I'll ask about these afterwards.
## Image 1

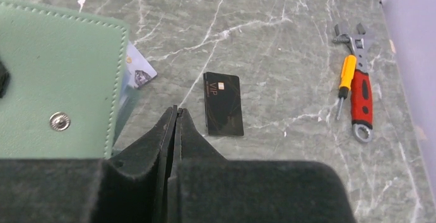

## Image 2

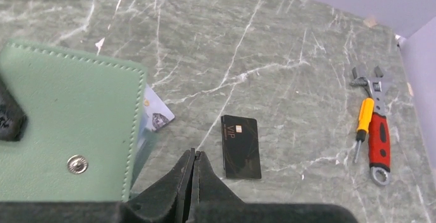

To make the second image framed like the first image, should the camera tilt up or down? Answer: down
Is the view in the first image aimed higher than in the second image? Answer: no
